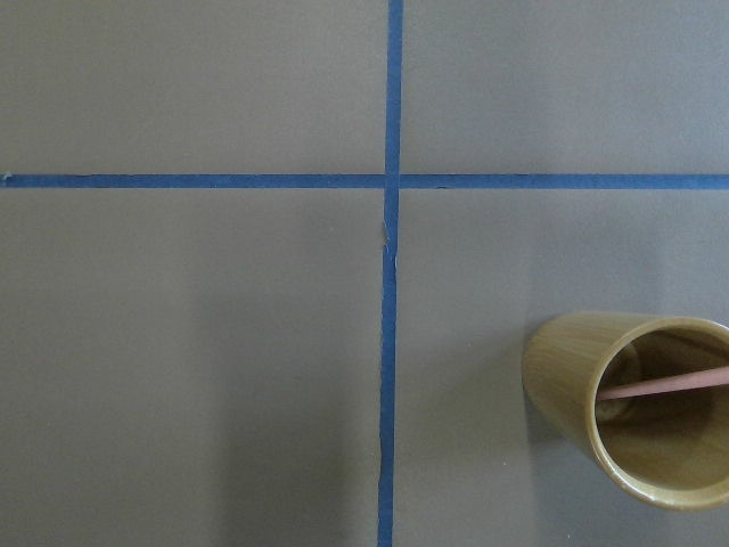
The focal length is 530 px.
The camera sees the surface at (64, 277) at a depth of 15.1in.
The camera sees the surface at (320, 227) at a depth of 14.7in.
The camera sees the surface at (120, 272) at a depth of 15.0in.
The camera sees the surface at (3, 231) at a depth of 15.3in.
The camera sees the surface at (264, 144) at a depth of 14.9in.
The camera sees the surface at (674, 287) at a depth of 14.0in.
